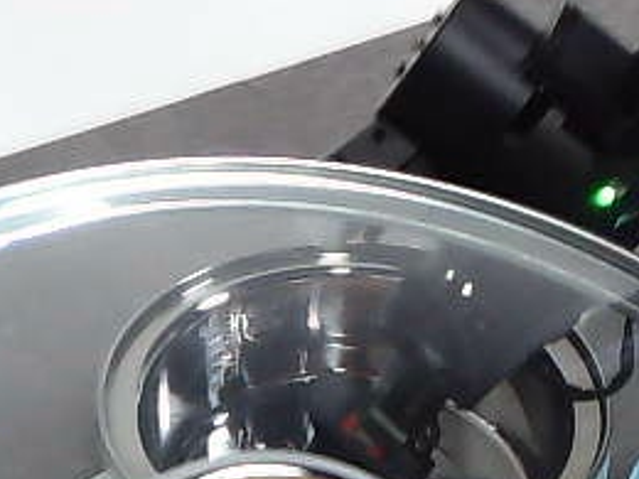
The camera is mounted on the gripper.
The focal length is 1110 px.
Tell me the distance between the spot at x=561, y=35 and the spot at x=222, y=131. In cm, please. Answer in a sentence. The 3D distance between the spot at x=561, y=35 and the spot at x=222, y=131 comes to 56.0 cm.
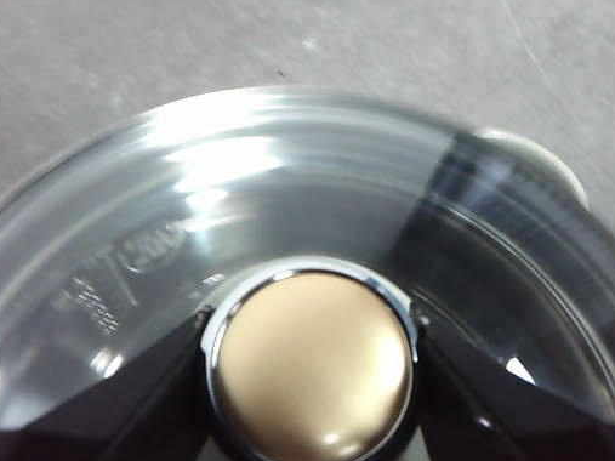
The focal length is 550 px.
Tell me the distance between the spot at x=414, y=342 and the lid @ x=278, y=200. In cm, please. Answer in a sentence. The 3D distance between the spot at x=414, y=342 and the lid @ x=278, y=200 comes to 9.5 cm.
